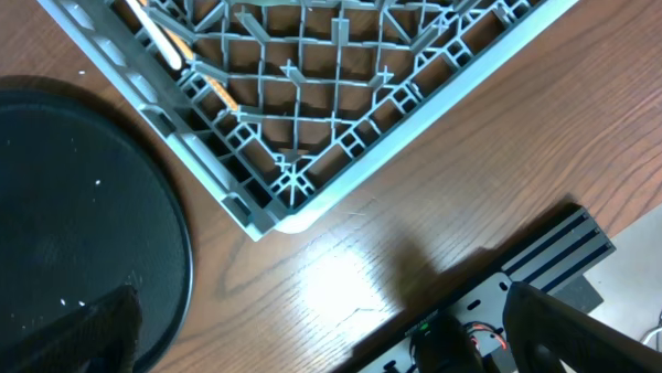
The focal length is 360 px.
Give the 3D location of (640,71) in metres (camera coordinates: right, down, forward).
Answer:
(0.305, -0.114, 0.357)

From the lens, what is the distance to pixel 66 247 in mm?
397

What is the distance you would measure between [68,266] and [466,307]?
0.442 meters

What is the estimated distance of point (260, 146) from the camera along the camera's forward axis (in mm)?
369

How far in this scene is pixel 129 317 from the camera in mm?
88

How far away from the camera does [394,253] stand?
0.395m

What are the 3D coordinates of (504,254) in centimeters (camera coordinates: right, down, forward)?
(17.8, 7.0, 37.1)

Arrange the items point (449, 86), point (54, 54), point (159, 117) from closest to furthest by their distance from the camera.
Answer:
point (159, 117), point (449, 86), point (54, 54)

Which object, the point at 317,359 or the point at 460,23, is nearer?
the point at 460,23

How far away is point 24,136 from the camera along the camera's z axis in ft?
1.234

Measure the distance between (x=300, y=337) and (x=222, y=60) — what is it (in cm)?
31.7

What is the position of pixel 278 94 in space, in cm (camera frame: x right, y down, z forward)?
(-5.3, -9.4, 36.2)

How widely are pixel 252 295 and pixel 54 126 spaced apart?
282 millimetres

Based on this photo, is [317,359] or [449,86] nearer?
[449,86]

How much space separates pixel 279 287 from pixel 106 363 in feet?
1.091

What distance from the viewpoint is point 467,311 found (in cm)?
36.9

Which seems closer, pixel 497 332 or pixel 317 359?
pixel 497 332

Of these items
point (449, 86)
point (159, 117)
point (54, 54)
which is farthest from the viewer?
point (54, 54)

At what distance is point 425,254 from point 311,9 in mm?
279

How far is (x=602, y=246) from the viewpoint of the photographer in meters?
0.370

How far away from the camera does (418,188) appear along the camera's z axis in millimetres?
382

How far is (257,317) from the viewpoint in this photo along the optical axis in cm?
41.2

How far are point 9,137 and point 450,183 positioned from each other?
47.8 centimetres
